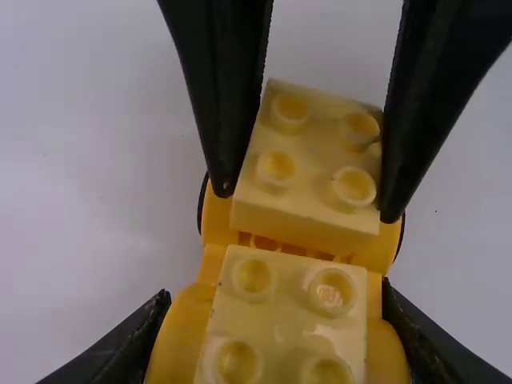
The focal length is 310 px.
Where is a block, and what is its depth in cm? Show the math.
Position in the image: (286, 323)
Endpoints: (210, 314), (365, 317)
Apparent size = √((365 − 210)² + (317 − 314)²) = 155 px
Actual size ≈ 3.1 cm
Distance from the camera = focal length × actual size ÷ apparent size = 310 × 3.1 ÷ 155 = 6.2 cm
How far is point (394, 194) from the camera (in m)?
0.069
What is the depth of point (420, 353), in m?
0.060
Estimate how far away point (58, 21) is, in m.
0.180
